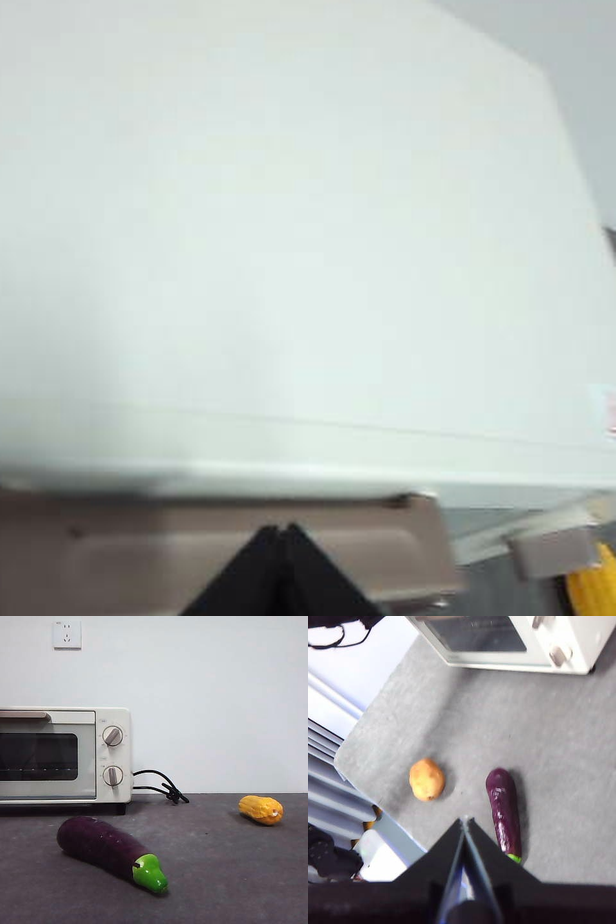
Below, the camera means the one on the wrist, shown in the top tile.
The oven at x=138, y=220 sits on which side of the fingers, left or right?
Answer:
Left.
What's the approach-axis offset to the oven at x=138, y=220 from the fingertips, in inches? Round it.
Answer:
3 inches.
